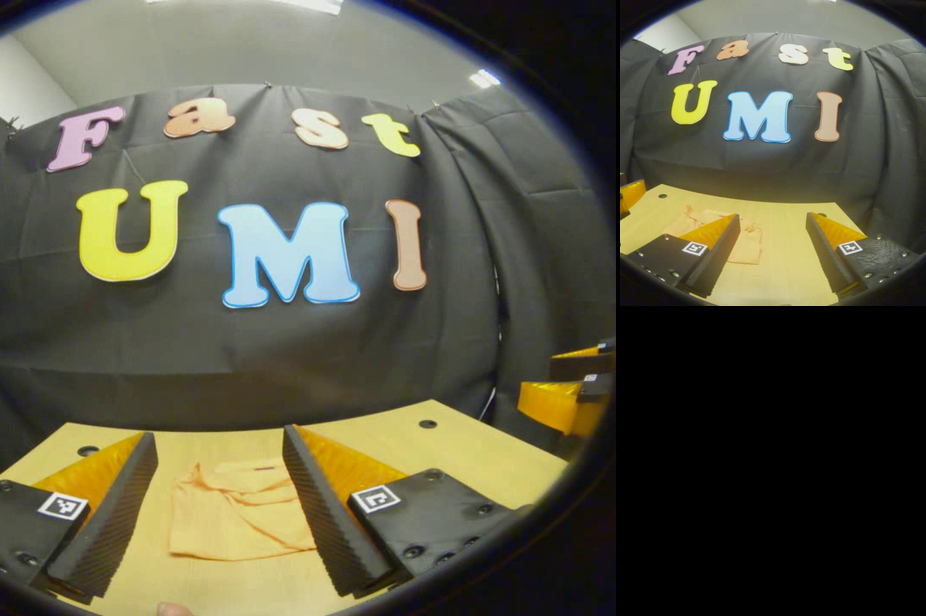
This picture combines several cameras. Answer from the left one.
Q: Work out how much farther the shirt seen at (237,517) lies from the camera than the spot at pixel (346,464) does. Measure in cm. A rough figure will do. Digits only.
A: 21
Q: Please identify which of the spot at pixel (447,374) and the spot at pixel (81,187) is nearest the camera.
A: spot at pixel (81,187)
Q: The spot at pixel (303,115): more than 50 cm from the lens or not? Return a boolean.
A: True
